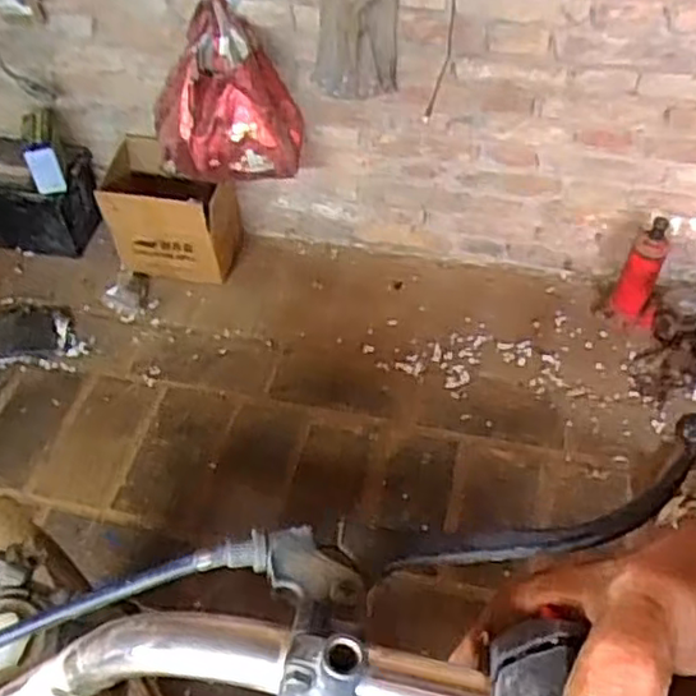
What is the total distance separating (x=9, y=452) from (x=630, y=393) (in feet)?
4.280

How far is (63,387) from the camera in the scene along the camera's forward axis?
1.775m

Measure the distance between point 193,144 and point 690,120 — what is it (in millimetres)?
1011

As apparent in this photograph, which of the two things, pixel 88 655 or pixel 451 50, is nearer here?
pixel 88 655

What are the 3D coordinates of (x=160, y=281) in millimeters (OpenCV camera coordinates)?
(-457, -162, 1966)

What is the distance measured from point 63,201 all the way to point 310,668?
1.815 meters

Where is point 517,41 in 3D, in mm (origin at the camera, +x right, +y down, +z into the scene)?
(323, -582, 1536)

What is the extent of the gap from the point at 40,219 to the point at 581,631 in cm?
189.9

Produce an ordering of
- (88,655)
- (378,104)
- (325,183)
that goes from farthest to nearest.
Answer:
(325,183)
(378,104)
(88,655)

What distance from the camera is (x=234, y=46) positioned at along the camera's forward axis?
62.26 inches

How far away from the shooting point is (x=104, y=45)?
1.725 m

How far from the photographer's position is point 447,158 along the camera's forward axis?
176.0cm

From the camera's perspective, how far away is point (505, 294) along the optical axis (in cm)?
194.0

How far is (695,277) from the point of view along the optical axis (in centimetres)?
187.3

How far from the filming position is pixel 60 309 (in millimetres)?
1907

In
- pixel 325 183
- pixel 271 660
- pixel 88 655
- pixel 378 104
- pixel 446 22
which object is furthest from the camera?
pixel 325 183

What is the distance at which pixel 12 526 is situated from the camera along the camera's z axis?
899 mm

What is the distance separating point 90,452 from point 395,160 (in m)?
0.902

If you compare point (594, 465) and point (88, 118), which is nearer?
point (594, 465)

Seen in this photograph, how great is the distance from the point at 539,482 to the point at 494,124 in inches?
29.01

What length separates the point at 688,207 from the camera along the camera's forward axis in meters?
1.759

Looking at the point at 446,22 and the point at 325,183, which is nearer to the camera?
the point at 446,22

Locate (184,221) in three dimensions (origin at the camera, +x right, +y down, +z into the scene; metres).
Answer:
(-0.359, -0.278, 1.774)
